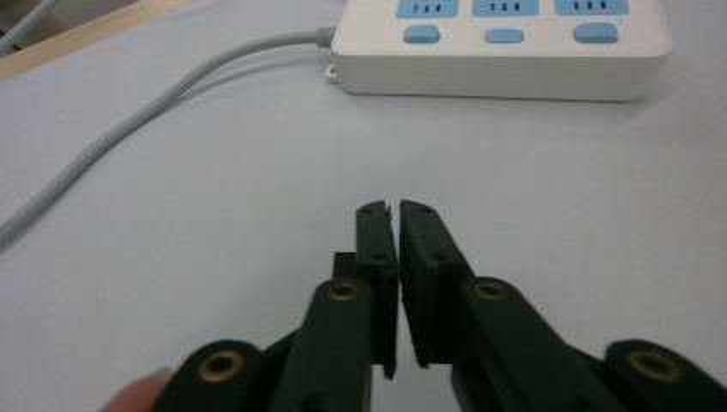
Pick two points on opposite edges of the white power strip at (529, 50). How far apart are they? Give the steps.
Physical size: about 16.2 cm
Endpoints: (333, 50), (669, 50)
Apparent size = 669 - 333 = 336 px
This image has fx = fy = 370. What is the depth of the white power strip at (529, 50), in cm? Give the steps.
Depth = focal length * physical size / apparent size = 370 * 16.2 / 336 = 17.8 cm
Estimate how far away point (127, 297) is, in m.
0.173
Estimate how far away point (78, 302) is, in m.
0.175
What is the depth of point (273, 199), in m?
0.192
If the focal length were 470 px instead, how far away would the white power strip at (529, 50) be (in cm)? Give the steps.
Depth = focal length * physical size / apparent size = 470 * 16.2 / 336 = 22.7 cm
